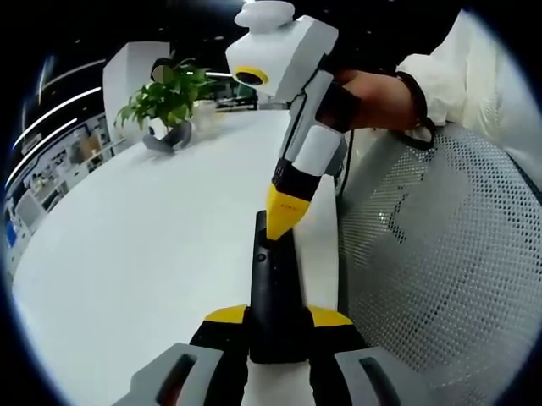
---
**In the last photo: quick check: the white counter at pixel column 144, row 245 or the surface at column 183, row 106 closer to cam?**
The white counter at pixel column 144, row 245.

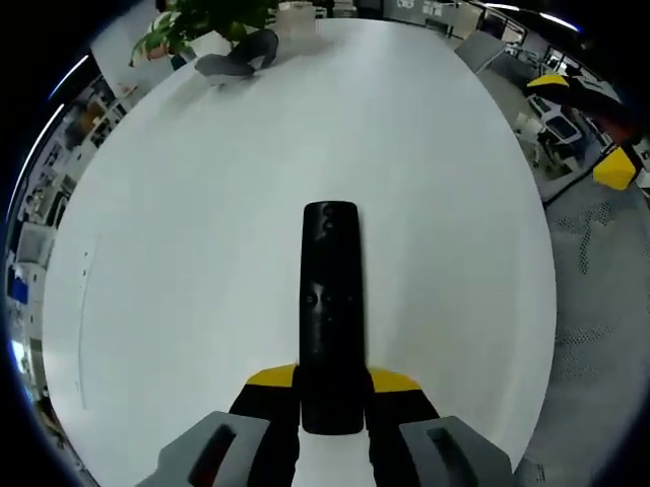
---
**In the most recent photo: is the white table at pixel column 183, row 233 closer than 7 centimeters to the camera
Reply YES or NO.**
NO.

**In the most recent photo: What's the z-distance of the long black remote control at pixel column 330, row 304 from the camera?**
11.6 centimeters.

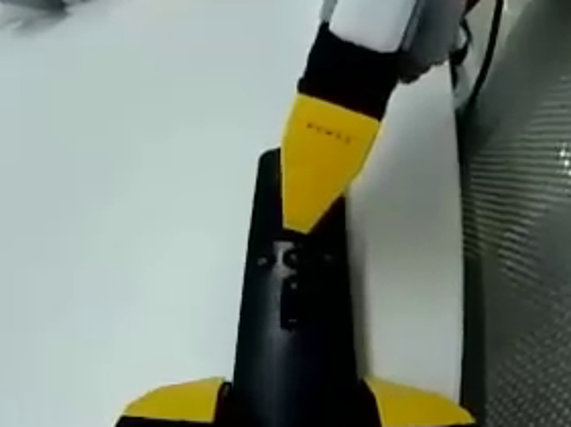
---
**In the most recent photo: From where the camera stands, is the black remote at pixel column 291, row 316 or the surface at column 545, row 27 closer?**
The black remote at pixel column 291, row 316.

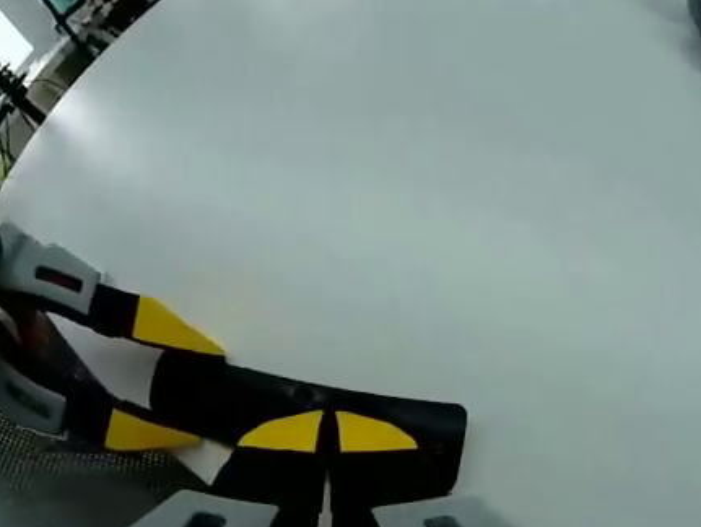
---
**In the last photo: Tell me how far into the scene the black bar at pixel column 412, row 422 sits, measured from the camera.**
11.9 centimeters.

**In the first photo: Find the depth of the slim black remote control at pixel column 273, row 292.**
11.2 centimeters.

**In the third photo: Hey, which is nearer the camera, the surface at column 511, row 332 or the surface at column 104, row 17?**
The surface at column 511, row 332.

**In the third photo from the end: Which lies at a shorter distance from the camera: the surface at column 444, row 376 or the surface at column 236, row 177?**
The surface at column 444, row 376.

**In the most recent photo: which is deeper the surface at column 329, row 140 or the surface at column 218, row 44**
The surface at column 218, row 44.

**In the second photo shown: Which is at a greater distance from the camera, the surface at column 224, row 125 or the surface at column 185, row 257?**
The surface at column 224, row 125.

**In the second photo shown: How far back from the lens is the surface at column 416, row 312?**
13.4 centimeters.

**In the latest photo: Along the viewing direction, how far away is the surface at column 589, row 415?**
11.3 centimeters.

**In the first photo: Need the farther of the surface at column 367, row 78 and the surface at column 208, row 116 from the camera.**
The surface at column 208, row 116.

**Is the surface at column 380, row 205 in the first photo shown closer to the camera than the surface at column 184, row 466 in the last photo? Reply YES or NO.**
NO.

